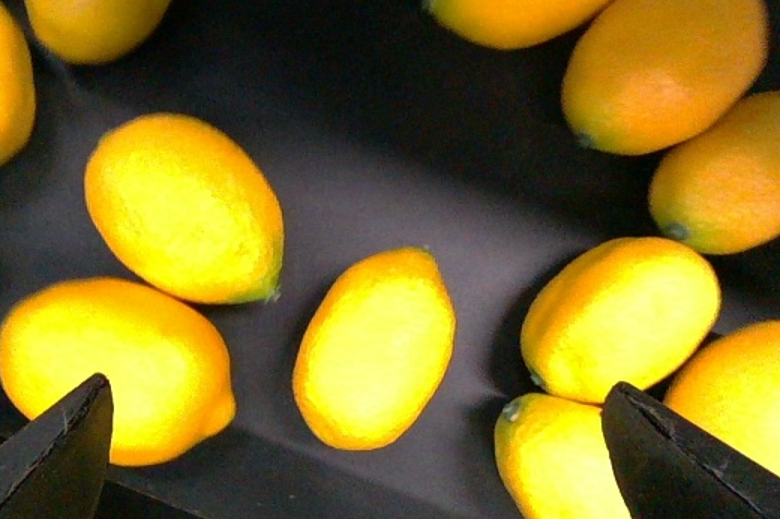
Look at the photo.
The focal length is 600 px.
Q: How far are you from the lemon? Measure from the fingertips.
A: around 4.3 inches
